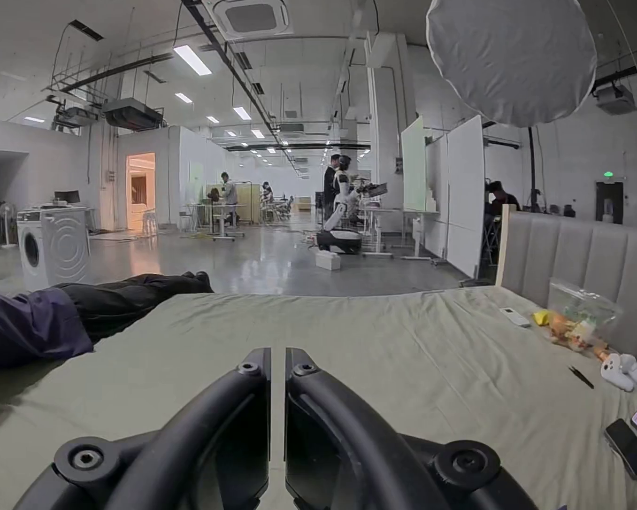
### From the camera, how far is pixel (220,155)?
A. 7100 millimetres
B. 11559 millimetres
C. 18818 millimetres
A

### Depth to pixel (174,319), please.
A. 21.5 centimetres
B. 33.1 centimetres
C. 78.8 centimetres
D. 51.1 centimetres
C

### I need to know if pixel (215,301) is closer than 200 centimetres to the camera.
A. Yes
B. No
A

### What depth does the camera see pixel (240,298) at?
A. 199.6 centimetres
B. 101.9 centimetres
B

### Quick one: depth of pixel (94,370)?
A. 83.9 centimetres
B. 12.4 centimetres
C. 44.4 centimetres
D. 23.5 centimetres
C

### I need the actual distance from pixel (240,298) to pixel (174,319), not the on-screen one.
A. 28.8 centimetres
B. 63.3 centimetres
A

